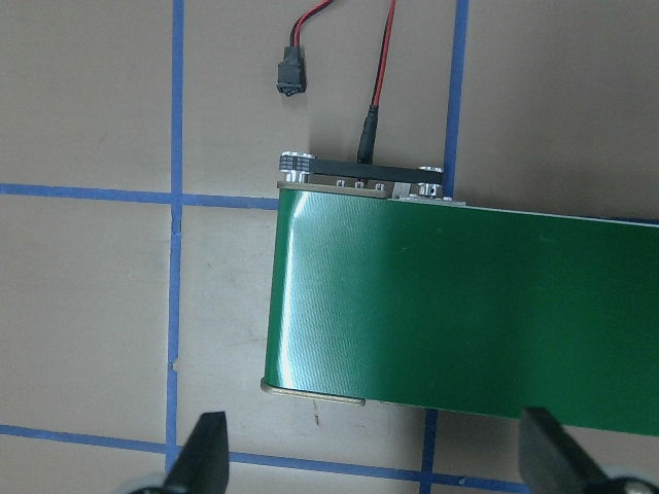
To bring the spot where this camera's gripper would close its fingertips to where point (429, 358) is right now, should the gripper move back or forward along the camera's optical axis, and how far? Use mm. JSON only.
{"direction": "forward", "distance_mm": 189}

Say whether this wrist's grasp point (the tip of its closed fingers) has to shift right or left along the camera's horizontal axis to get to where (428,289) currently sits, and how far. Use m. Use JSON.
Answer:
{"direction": "right", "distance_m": 0.058}

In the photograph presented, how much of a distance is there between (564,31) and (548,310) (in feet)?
0.740

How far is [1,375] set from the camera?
466 millimetres

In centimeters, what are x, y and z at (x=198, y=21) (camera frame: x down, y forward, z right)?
(-19.7, 41.1, -11.5)

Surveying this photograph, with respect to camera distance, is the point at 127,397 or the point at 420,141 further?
the point at 127,397

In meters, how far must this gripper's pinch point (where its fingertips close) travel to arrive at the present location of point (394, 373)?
0.198

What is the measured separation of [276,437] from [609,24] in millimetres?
453

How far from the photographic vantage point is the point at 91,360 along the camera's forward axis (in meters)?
0.455

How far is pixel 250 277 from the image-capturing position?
1.413ft

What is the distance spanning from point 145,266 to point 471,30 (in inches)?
13.74

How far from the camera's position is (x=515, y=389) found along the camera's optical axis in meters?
0.346

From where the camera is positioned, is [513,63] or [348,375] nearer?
[348,375]

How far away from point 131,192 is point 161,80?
0.339ft

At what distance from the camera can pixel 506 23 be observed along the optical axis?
38.7 centimetres

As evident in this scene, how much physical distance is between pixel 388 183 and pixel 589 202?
6.76 inches

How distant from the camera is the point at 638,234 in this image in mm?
328

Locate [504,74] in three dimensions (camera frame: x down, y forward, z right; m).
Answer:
(-0.143, 0.391, 0.141)

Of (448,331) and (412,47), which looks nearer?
(448,331)

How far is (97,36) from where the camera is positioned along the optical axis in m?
0.422

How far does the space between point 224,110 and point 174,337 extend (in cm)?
21.1

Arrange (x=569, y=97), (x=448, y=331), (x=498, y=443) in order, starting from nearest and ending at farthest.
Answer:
(x=448, y=331), (x=569, y=97), (x=498, y=443)

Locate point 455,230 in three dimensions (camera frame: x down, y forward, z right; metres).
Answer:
(-0.014, 0.341, 0.088)

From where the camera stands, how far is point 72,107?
43.1 cm

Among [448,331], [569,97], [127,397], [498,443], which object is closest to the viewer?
[448,331]

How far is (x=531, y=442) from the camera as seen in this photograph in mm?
135

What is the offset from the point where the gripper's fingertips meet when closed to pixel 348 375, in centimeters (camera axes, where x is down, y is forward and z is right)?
(3.6, 19.4, 0.0)
